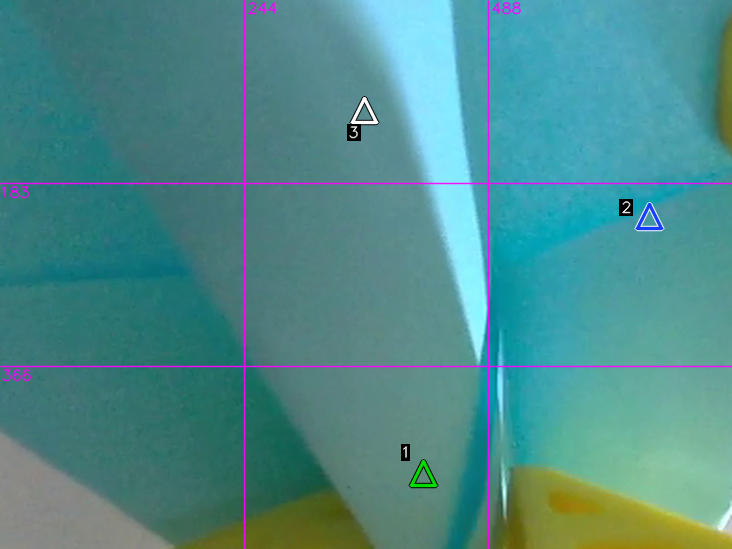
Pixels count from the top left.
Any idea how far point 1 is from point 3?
roughly 1.7 inches
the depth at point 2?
4.0 inches, roughly.
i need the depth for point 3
Close to 3.5 inches.
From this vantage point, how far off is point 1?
I'd say 3.5 inches.
